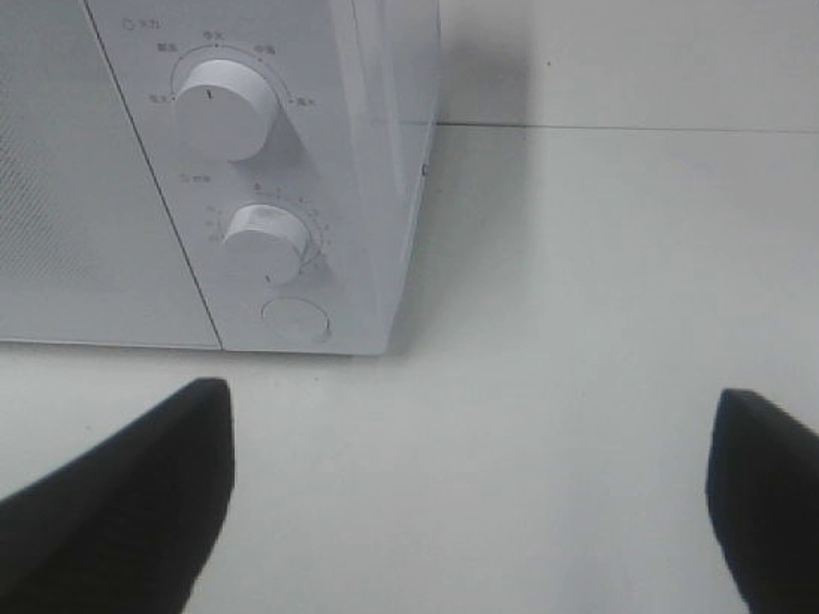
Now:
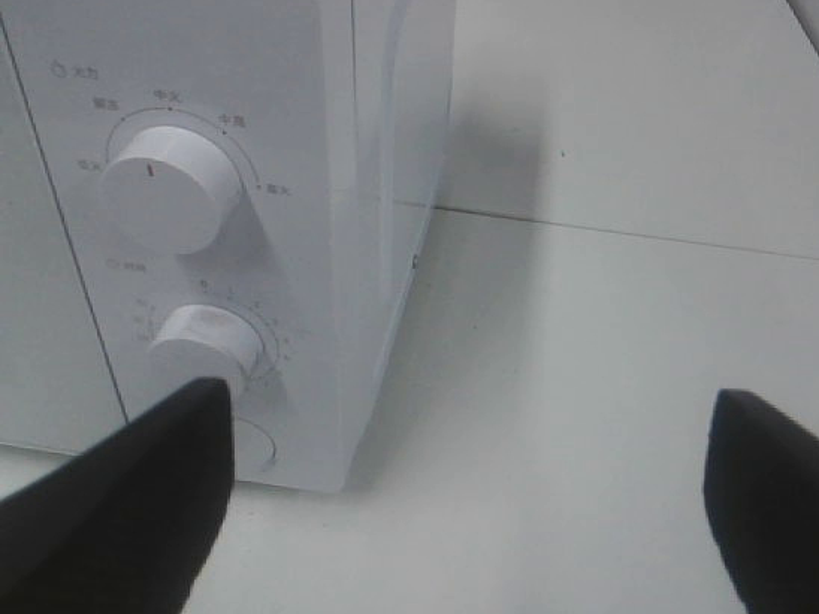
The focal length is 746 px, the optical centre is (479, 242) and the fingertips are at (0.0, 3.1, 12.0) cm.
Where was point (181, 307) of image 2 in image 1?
[242, 208]
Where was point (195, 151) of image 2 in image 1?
[241, 76]
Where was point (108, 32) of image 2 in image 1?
out of view
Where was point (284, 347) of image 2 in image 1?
[326, 233]
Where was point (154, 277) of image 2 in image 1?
[218, 185]
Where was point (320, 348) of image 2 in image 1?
[354, 231]
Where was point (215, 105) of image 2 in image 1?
[251, 39]
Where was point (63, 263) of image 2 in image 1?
[146, 183]
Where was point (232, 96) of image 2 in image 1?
[262, 31]
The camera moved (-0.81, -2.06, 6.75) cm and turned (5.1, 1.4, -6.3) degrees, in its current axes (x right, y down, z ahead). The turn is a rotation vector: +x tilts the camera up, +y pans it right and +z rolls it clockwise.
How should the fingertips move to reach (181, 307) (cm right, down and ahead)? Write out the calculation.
Match in image 1: (242, 208)
Lens distortion: small
Without the rotation = (242, 208) rotated by (-5.1, -1.4, 6.3) degrees = (224, 247)
Shift in y = 247 − 307 = -60 px
Pixels from centre = 247 − 242 = 5 px
Depth = (focal length × move down − pixels from centre × move ahead) / shift = (746 × (-2.06) − 5 × 6.75) / (-60) = (-1536.76 − 33.75) / (-60) = -1570.51 / (-60) = 26.2 cm
Right of the camera = (x − centre x) × depth / focal length = (181 − 479) × 26.2 / 746 = -10.5 cm
Down from the camera = (y − centre y) × depth / focal length = (307 − 242) × 26.2 / 746 = 2.3 cm
Offset = (right, down, depth) − fingertips = (-10.5, 2.3, 26.2) − (0.0, 3.1, 12.0) = (-10.5, -0.8, 14.2) cm
Between the fingers? no
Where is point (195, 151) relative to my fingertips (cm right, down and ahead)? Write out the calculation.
Match in image 1: (241, 76)
Lens distortion: small
Without the rotation = (241, 76) rotated by (-5.1, -1.4, 6.3) degrees = (241, 118)
Shift in x = 241 − 195 = 46 px
Pixels from centre = 241 − 479 = -238 px
Depth = (focal length × move right − pixels from centre × move ahead) / shift = (746 × (-0.81) − (-238) × 6.75) / 46 = (-604.26 − (-1606.5)) / 46 = 1002.24 / 46 = 21.8 cm
Right of the camera = (x − centre x) × depth / focal length = (195 − 479) × 21.8 / 746 = -8.3 cm
Down from the camera = (y − centre y) × depth / focal length = (151 − 242) × 21.8 / 746 = -2.7 cm
Offset = (right, down, depth) − fingertips = (-8.3, -2.7, 21.8) − (0.0, 3.1, 12.0) = (-8.3, -5.8, 9.8) cm
Between the fingers? no
